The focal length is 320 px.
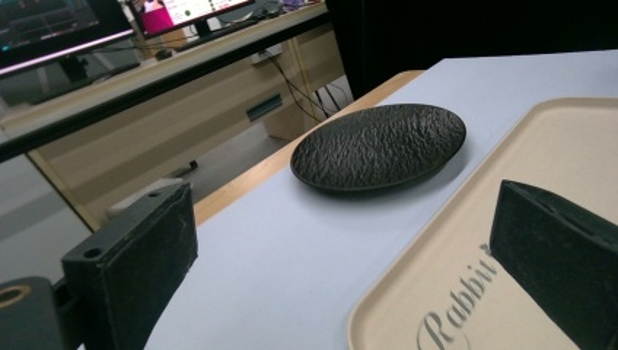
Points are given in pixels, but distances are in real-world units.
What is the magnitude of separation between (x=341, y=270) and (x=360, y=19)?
4.453ft

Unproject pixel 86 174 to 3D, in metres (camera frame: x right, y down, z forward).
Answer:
(-0.823, -0.003, 1.161)

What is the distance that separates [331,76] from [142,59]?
97.7 cm

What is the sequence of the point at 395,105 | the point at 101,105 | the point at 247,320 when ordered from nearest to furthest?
1. the point at 247,320
2. the point at 395,105
3. the point at 101,105

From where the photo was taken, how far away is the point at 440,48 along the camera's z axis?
1.248m

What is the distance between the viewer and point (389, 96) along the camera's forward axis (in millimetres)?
551

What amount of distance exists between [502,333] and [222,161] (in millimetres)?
1945

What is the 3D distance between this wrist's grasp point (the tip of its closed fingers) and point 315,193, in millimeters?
251

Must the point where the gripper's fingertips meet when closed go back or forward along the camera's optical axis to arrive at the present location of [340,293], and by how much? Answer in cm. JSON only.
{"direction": "forward", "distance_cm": 12.9}

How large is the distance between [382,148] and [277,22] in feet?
3.682

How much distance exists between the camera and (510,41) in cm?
95.8

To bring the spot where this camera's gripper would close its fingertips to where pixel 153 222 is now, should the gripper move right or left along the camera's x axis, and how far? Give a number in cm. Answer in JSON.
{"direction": "left", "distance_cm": 4.5}

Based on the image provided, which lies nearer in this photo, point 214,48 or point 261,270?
point 261,270

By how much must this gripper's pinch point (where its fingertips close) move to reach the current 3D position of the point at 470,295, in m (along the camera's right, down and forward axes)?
(0.097, 0.072, 0.095)

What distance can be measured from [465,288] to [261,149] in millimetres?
1819

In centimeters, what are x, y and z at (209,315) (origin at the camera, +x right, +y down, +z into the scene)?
(-8.3, 11.6, 26.0)

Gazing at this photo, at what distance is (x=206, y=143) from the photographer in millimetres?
1428

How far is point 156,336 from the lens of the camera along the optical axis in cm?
25.6

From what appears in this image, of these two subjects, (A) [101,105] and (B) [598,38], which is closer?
(B) [598,38]

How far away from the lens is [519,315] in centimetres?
19.0

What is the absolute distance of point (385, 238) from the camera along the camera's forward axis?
10.89 inches

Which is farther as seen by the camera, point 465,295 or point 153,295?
point 465,295

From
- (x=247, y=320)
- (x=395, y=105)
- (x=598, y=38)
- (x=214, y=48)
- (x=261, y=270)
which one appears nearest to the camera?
(x=247, y=320)

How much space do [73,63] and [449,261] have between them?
1.781 metres

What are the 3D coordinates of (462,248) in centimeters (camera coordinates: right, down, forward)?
(11.7, 5.6, 24.0)

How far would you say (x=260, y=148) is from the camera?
2009 mm

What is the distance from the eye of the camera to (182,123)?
1331mm
